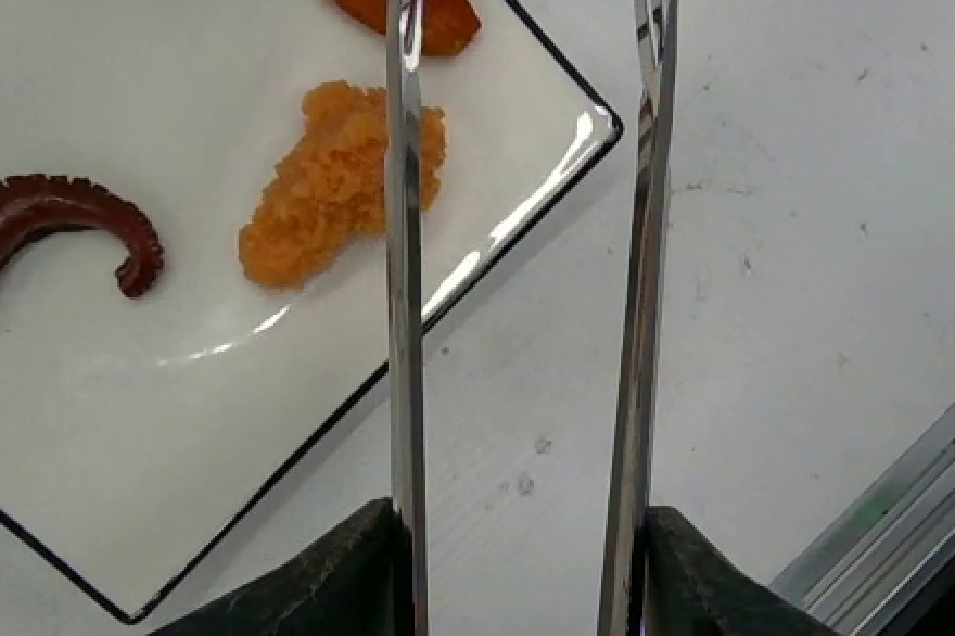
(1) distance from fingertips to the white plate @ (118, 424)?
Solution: roughly 16.1 centimetres
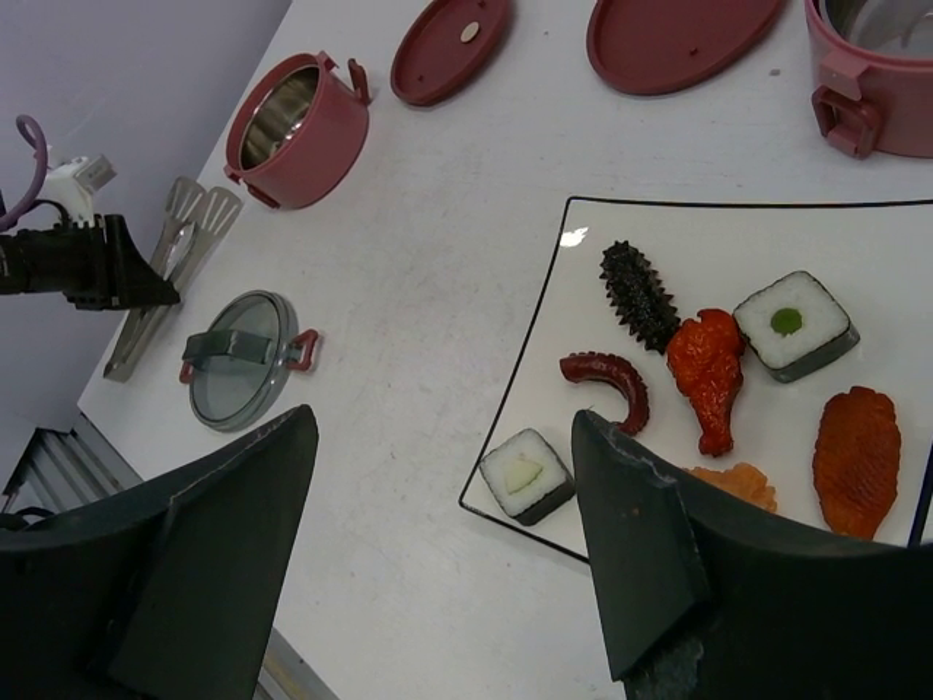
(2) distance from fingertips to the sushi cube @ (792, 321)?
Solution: roughly 20.6 centimetres
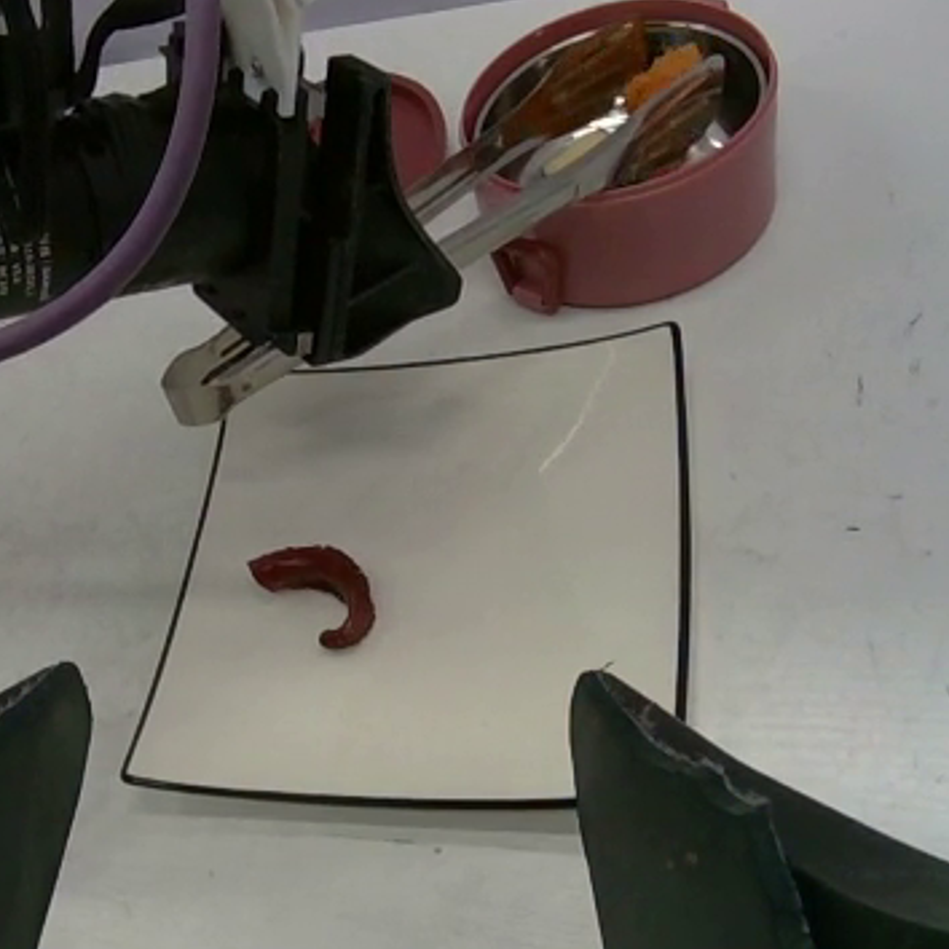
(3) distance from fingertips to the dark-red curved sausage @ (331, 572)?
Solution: roughly 29.3 centimetres
